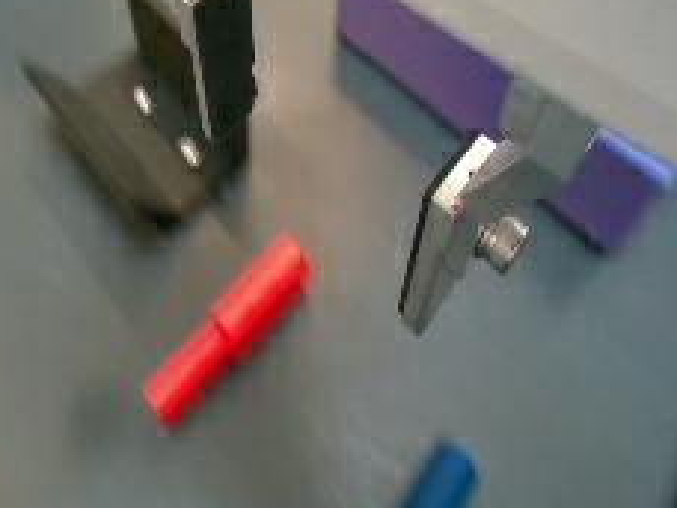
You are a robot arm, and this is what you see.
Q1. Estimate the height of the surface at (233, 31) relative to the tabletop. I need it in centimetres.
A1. 12.9

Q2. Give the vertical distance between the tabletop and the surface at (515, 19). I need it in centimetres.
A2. 19.1

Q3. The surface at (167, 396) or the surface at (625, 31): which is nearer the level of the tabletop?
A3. surface at (167, 396)

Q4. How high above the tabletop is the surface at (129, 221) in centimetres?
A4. 0.0

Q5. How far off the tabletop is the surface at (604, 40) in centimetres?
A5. 19.5

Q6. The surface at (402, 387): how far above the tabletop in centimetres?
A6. 0.0

